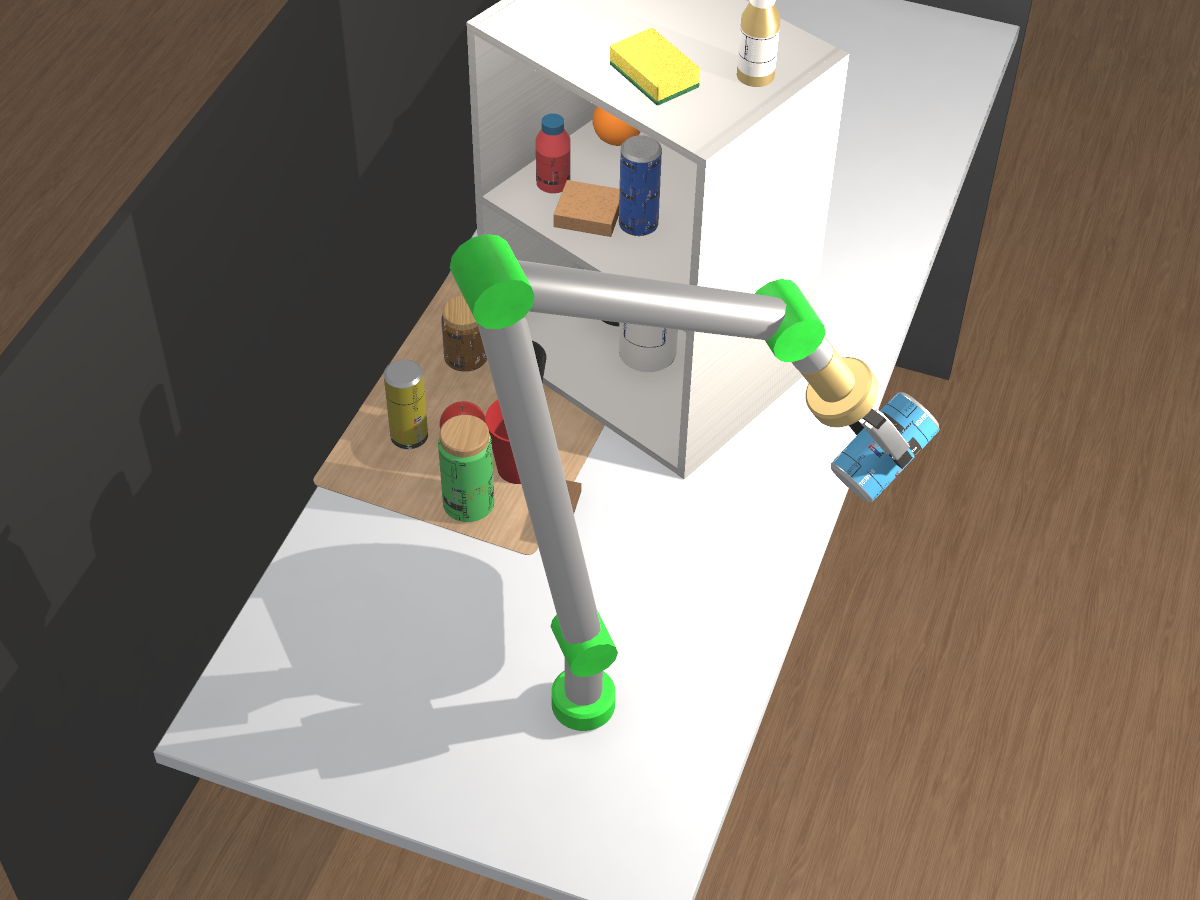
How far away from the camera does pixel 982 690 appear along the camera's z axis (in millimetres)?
3470

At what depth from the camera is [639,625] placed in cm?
245.4

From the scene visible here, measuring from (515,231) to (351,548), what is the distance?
507 mm

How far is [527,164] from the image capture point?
102.47 inches

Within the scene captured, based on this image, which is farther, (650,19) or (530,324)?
(530,324)

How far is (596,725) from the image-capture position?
7.675ft

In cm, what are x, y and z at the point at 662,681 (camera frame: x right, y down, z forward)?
(7.9, 29.3, 239.7)

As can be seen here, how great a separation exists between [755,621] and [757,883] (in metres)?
0.908

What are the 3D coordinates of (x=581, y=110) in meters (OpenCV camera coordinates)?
(-0.026, -0.472, 2.635)

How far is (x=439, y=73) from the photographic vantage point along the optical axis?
3497mm

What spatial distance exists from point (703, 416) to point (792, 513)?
0.596 feet

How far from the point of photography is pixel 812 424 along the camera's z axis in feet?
8.817

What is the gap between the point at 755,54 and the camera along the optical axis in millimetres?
2242

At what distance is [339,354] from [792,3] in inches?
40.12

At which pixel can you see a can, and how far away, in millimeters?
(406, 404), 2571 millimeters

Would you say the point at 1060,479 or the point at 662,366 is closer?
the point at 662,366

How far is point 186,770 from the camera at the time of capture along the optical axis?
2327 millimetres
